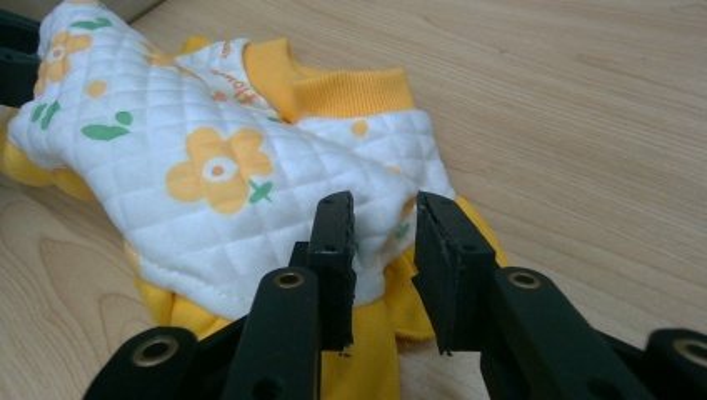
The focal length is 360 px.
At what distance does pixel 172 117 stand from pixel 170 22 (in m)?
0.211

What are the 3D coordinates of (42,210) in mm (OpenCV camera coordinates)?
(-163, 6, 189)

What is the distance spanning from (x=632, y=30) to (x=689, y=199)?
10.4cm

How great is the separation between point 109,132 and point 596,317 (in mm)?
167

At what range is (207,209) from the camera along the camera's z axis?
97mm

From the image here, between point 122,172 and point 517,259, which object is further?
point 517,259

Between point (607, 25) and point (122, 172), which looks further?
point (607, 25)

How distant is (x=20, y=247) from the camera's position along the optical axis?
17.7 cm

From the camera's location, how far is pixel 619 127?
0.156m

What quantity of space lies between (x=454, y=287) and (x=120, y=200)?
0.296 ft

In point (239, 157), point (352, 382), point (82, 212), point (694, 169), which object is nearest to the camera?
point (352, 382)

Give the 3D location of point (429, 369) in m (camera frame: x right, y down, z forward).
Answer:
(0.025, 0.056, 0.119)

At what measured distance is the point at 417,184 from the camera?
0.130m

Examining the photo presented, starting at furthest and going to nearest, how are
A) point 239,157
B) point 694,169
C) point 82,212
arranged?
1. point 82,212
2. point 694,169
3. point 239,157

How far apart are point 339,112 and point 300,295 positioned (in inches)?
4.02

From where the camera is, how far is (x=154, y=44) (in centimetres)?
26.3

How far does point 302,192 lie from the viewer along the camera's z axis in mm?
105

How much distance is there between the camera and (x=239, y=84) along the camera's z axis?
0.609ft

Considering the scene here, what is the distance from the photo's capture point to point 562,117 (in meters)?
0.164

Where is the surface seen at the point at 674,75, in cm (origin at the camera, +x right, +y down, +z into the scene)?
(14.8, -5.7, 16.6)

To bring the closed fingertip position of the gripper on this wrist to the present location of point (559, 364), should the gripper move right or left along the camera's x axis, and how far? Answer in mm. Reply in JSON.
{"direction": "right", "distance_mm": 20}

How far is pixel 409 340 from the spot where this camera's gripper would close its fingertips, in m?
0.042

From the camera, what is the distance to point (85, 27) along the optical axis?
156mm

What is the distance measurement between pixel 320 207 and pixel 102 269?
0.130m

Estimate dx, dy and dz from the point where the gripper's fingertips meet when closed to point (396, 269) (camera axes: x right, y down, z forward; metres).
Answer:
(0.005, 0.016, 0.003)

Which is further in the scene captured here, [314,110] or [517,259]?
[314,110]

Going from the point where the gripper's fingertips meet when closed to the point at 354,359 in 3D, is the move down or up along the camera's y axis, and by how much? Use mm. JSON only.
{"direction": "down", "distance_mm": 33}
